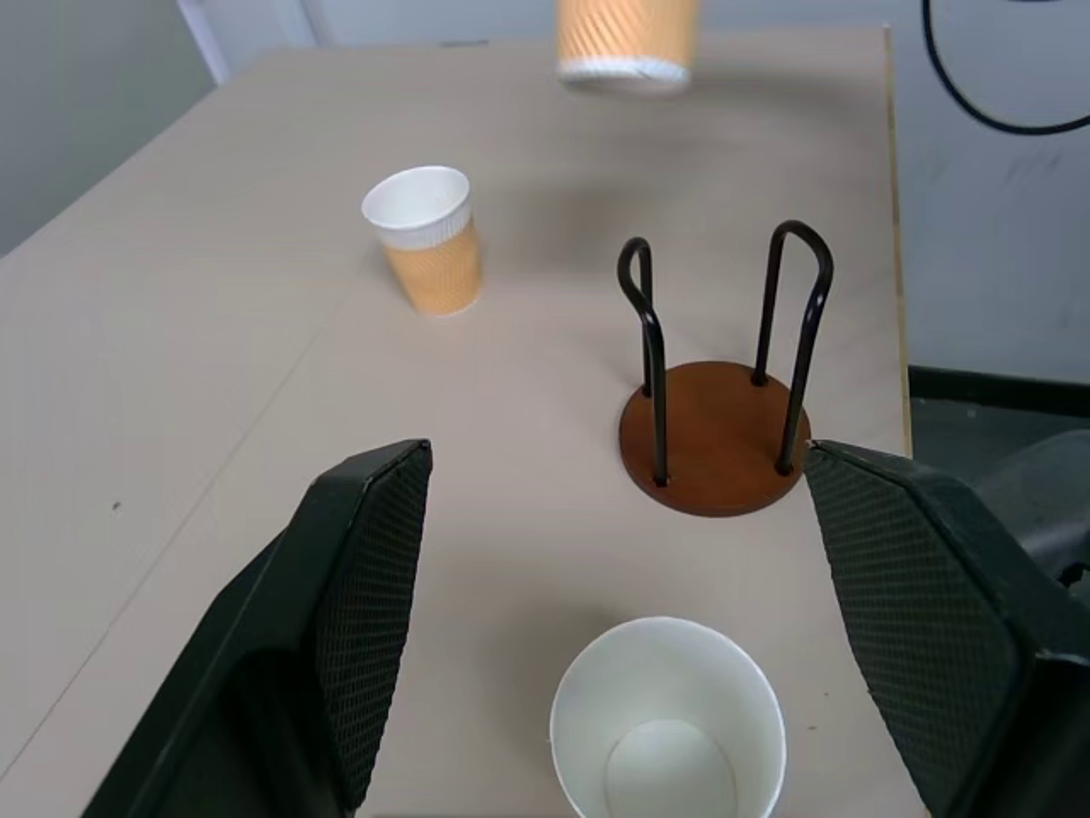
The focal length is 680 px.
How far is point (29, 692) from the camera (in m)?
0.353
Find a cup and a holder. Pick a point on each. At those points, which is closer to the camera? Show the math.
Cup: at (668, 720), depth ≈ 28.3 cm
Holder: at (712, 455), depth ≈ 36.8 cm
Comparison: 28.3 < 36.8
Answer: cup
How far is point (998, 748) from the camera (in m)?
0.062
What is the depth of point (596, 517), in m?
0.363
